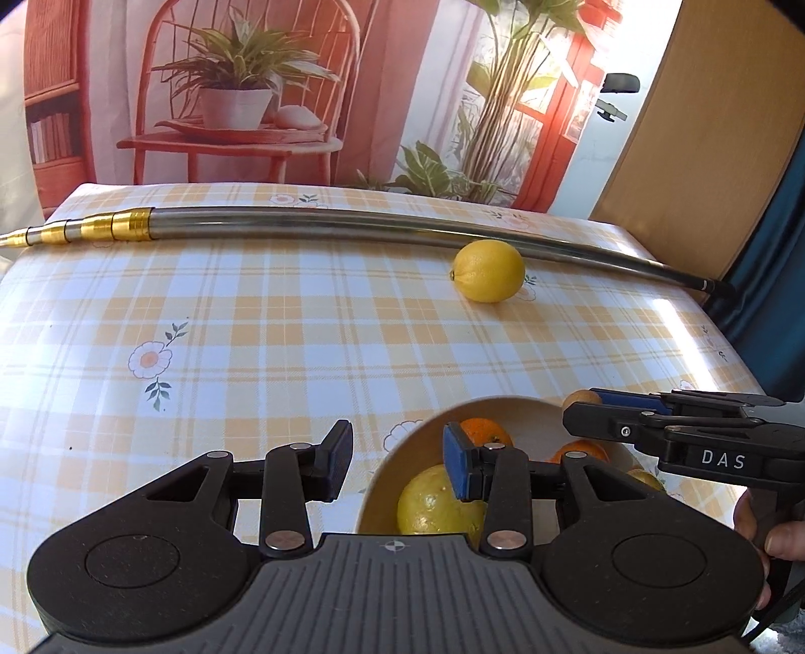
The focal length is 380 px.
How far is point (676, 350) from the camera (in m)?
0.350
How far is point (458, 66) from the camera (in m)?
0.552
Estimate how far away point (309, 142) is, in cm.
63.2
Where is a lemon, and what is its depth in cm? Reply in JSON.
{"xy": [487, 271], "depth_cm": 28.6}
